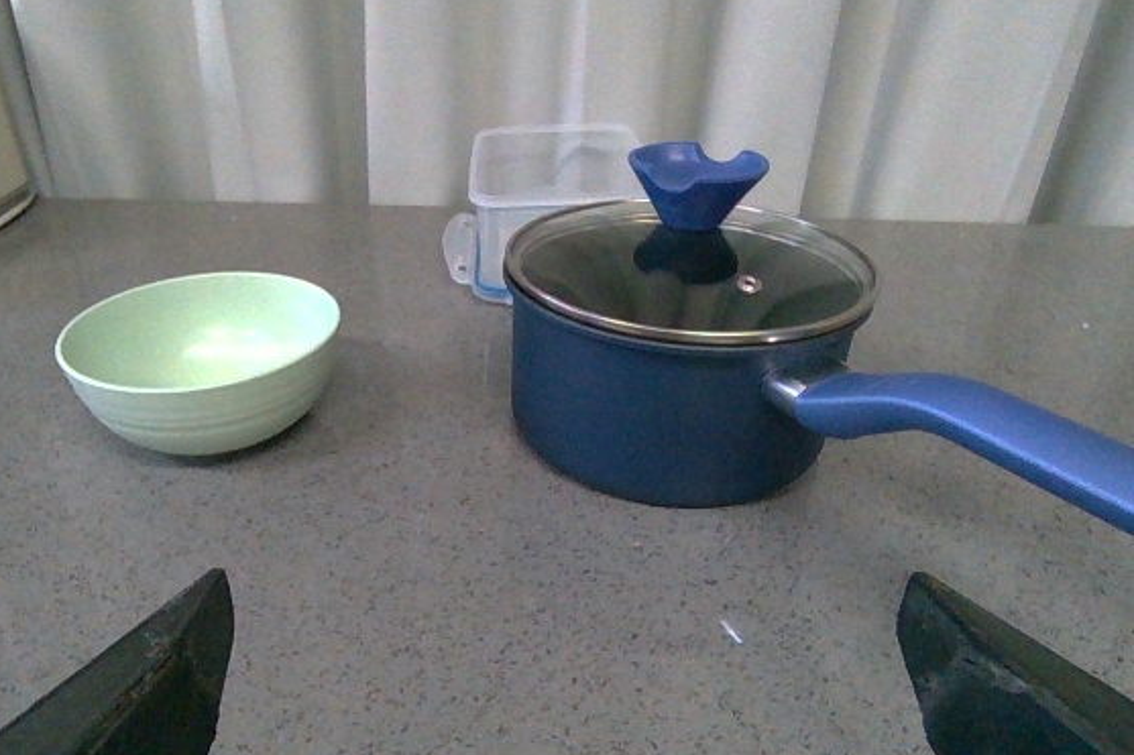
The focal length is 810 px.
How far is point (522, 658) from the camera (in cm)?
28.6
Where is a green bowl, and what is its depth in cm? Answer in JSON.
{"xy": [194, 365], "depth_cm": 44.7}
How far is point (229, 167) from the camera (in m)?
0.745
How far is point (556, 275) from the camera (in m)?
0.357
